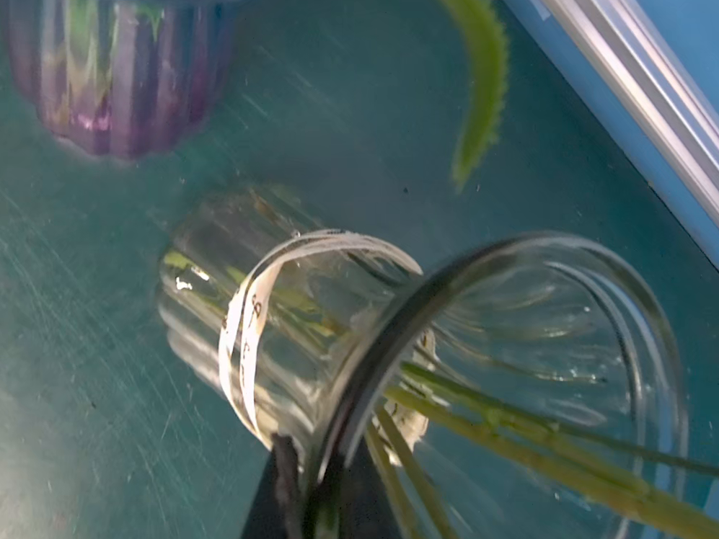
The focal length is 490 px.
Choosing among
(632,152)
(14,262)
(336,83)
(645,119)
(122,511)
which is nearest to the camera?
(14,262)

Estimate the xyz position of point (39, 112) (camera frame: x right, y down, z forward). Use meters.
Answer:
(-0.167, -0.076, 0.228)

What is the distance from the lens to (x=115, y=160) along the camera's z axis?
0.839 ft

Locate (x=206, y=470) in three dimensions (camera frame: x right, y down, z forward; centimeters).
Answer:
(-9.1, 10.8, 29.5)

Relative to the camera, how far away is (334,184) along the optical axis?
1.062 ft

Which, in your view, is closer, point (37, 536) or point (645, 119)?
point (37, 536)

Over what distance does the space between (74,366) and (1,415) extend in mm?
39

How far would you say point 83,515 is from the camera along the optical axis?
264mm

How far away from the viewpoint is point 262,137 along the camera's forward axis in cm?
29.7

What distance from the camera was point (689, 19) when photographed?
12.48 inches

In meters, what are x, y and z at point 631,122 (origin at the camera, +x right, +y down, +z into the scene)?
(0.227, -0.119, 0.424)

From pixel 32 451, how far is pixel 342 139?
24.5 cm

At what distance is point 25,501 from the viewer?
0.250 m

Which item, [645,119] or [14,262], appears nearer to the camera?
[14,262]

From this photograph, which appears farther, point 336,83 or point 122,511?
point 336,83

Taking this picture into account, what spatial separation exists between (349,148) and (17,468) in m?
0.256

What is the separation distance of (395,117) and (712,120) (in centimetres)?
22.2

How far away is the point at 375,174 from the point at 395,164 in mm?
18

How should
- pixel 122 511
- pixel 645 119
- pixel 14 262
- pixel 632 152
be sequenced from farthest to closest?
pixel 632 152, pixel 645 119, pixel 122 511, pixel 14 262

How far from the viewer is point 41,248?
0.798ft

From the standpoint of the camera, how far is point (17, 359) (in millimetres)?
242

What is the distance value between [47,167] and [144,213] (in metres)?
0.055

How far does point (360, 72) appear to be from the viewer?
328 millimetres
